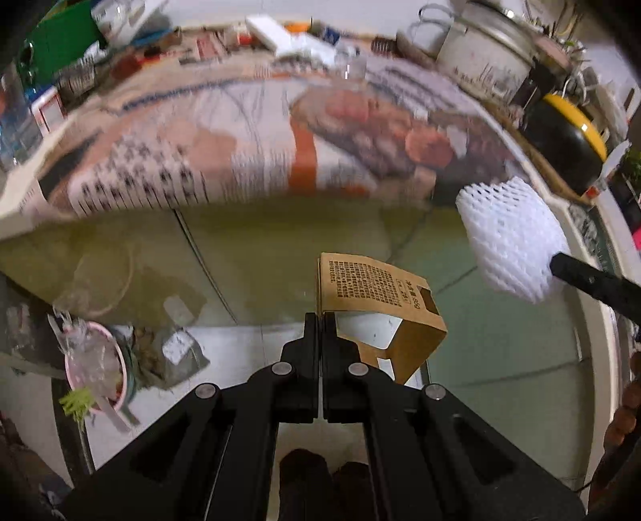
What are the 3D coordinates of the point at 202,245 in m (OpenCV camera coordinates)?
(-0.159, -0.018, 0.303)

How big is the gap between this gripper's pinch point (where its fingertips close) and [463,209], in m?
0.139

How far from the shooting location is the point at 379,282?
117mm

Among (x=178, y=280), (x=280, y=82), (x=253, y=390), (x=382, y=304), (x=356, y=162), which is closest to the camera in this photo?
(x=253, y=390)

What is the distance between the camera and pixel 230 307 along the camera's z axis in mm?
599

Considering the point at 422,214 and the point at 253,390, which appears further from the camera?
the point at 422,214

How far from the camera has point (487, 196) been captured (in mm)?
155

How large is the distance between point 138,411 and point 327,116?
41.60 inches

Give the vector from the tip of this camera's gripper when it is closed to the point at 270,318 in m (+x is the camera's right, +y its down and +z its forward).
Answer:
(-0.162, 0.158, 0.634)

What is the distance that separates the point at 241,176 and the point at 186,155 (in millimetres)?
54

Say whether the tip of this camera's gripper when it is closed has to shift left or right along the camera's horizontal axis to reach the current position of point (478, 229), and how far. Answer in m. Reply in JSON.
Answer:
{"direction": "right", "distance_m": 0.114}

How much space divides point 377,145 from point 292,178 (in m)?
0.093

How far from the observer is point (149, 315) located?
0.578m

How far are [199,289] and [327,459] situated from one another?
0.738m

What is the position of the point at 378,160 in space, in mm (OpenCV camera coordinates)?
(52, -90, 210)

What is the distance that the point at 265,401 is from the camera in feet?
0.204

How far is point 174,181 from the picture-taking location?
0.566ft

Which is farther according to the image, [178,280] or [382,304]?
[178,280]

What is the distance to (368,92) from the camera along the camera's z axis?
0.934 ft

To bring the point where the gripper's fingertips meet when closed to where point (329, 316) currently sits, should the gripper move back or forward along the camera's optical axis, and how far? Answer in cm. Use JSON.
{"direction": "back", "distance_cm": 2.2}

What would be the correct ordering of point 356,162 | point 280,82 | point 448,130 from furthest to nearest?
1. point 448,130
2. point 280,82
3. point 356,162

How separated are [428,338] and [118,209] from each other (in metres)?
0.276

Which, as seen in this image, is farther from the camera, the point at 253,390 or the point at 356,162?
the point at 356,162

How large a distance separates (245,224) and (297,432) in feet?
2.520

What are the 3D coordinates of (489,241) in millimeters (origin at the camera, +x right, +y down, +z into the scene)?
(116, -12, 141)

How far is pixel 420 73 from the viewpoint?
42.6 centimetres

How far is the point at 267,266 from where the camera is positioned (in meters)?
0.394
